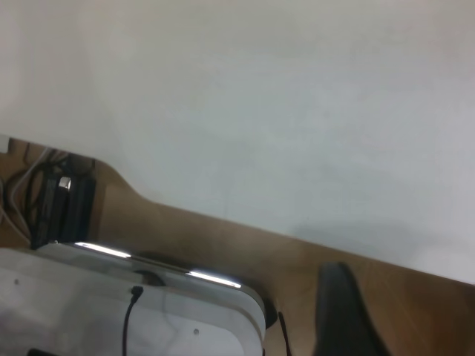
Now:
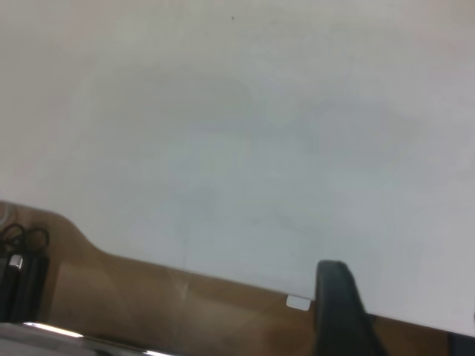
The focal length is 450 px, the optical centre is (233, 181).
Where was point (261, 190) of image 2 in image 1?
[305, 139]
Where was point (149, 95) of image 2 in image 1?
[187, 33]
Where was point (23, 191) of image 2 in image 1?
[64, 137]
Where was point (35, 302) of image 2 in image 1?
[85, 221]
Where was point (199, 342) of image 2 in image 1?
[239, 262]
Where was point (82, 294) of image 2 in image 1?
[128, 214]
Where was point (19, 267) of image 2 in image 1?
[68, 188]
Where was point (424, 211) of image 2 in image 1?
out of view
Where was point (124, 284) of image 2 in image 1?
[167, 206]
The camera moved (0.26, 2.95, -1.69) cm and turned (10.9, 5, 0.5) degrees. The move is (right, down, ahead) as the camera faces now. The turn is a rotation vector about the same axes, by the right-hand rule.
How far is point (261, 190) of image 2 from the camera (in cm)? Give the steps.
In image 1: (305, 139)
Lens distortion: small
Without the rotation = (305, 139) rotated by (-10.9, -5, -0.5) degrees = (265, 224)
Disparity in y = 224 − 190 = 34 px
Pixels from centre = 224 − 181 = 43 px
Depth = (focal length × move down − pixels from centre × move ahead) / disparity = (450 × 2.95 − 43 × (-1.69)) / 34 = (1327.5 − (-72.67)) / 34 = 1400.17 / 34 = 41.2 cm
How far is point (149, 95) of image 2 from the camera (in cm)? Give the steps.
In image 1: (187, 33)
Lens distortion: small
Without the rotation = (187, 33) rotated by (-10.9, -5, -0.5) degrees = (149, 123)
Disparity in y = 123 − 95 = 28 px
Pixels from centre = 123 − 181 = -58 px
Depth = (focal length × move down − pixels from centre × move ahead) / disparity = (450 × 2.95 − (-58) × (-1.69)) / 28 = (1327.5 − 98.02) / 28 = 1229.48 / 28 = 43.9 cm
